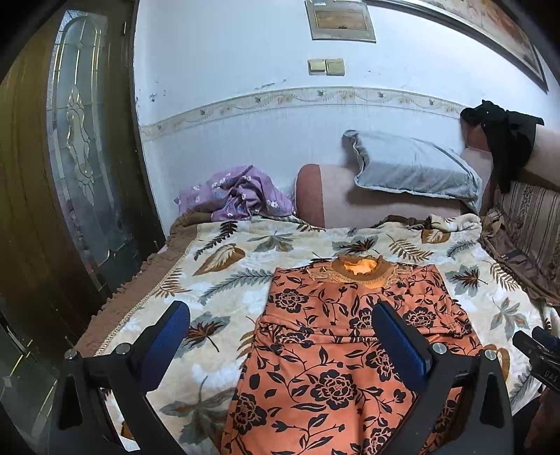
1. The crumpled purple floral cloth at x=238, y=196 or the leaf-patterned blanket at x=224, y=259, farther from camera? Reply in plain English.
The crumpled purple floral cloth is farther.
2. Pixel x=335, y=251 or pixel x=225, y=232, farther from camera? Reply in plain English.
Pixel x=225, y=232 is farther.
3. Pixel x=364, y=110 or the grey pillow at x=413, y=168, farther from camera? Reply in plain English.
Pixel x=364, y=110 is farther.
4. Pixel x=206, y=176 or the pink bolster at x=350, y=207, farther from camera? Reply in plain English.
Pixel x=206, y=176 is farther.
5. Pixel x=392, y=176 or pixel x=311, y=72, farther from camera? Reply in plain English.
Pixel x=311, y=72 is farther.
6. Give an estimate of the distance between the leaf-patterned blanket at x=224, y=259 and the crumpled purple floral cloth at x=238, y=196. Measure in cm. Reply in plain English.
About 27 cm apart.
7. distance camera pixel x=182, y=330
Measure in cm. Reply in plain English.
Roughly 10 cm.
